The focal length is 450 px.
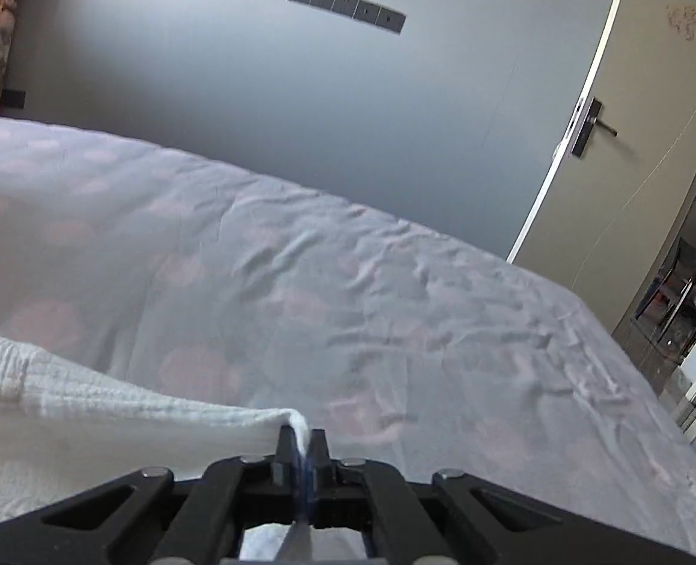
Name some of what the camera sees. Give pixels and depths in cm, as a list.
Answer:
- open door (613, 138): 151.4 cm

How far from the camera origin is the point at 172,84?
152.5cm

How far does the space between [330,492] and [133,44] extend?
6.161 feet

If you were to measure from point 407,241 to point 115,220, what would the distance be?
1.814 ft

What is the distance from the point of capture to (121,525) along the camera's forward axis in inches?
2.27

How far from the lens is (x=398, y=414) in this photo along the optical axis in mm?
402

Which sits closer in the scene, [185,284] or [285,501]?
[285,501]

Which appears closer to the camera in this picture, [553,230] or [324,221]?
[324,221]

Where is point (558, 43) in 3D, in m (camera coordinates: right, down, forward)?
(0.829, -0.946, 1.435)

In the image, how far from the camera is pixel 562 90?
1.50 meters

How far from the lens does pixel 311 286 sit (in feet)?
1.85

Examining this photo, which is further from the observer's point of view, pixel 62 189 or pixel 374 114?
pixel 374 114

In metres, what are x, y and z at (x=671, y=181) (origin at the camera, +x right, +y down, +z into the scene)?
(1.452, -0.494, 1.592)

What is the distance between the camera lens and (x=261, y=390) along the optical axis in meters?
0.37

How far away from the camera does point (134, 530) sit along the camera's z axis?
0.06 metres

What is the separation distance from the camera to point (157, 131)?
1.59 m

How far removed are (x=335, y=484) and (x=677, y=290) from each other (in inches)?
164.08

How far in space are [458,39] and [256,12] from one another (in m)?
0.75
